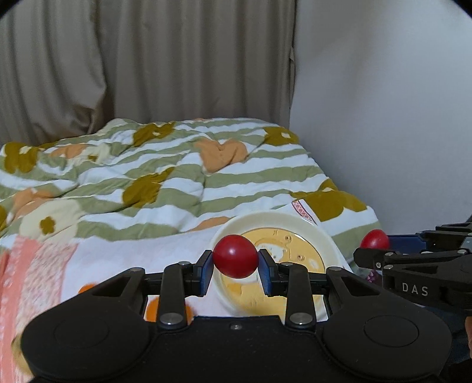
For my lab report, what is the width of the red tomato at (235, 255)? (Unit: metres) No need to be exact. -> 0.03m.
